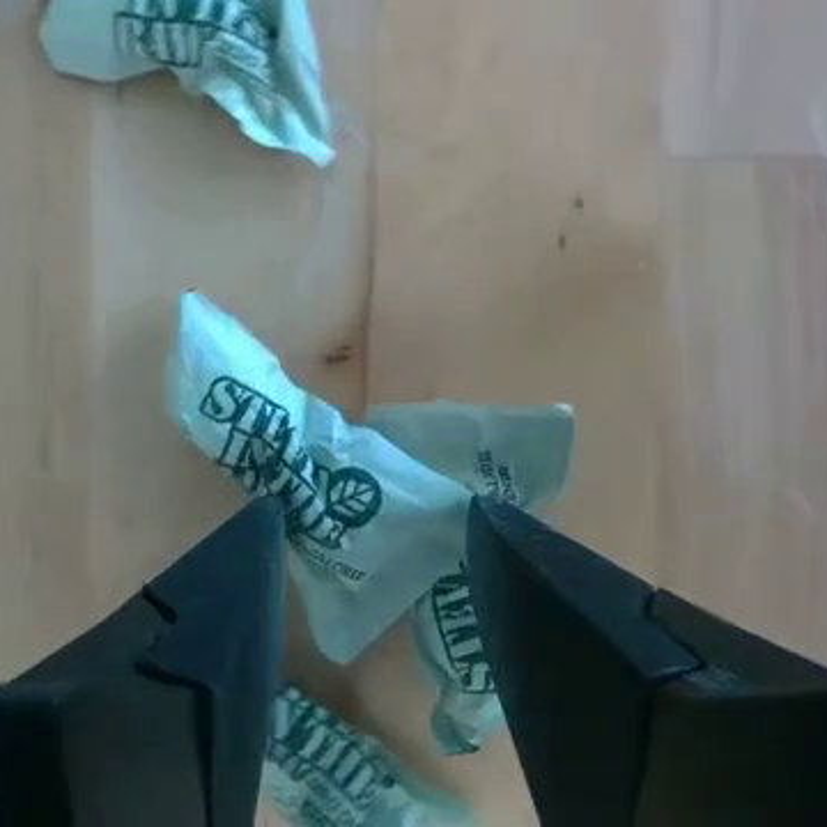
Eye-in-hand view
[request] The gripper should point straight at the crinkled packet at pixel [375, 508]. How far must it move in each in-plane direction in cm?
[reply] The gripper is lined up with the crinkled packet at pixel [375, 508] once it moves 0.3 cm to the left and 0.8 cm up.
[request] I want to know the distance between the gripper fingertips and the stray packet at pixel [237, 44]. Measure in cm.
[reply] Distance from the claw tips to the stray packet at pixel [237, 44] is estimated at 7.4 cm.
